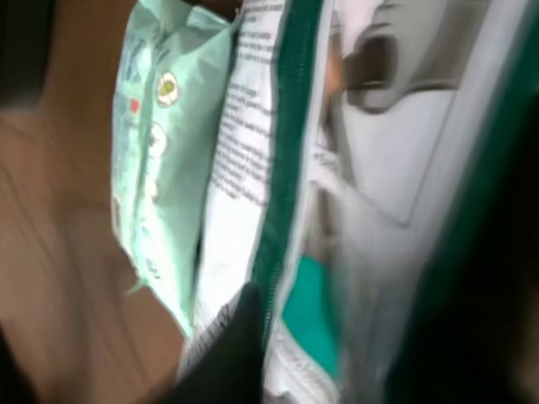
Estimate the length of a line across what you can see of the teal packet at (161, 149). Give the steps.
Actual size ~ 12.4 cm
Endpoints: (142, 286), (183, 2)
Size in the image = sqrt((183 - 142)**2 + (286 - 2)**2) = 287 px
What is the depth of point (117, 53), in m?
0.26
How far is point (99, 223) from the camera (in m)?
0.27
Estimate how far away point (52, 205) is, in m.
0.34
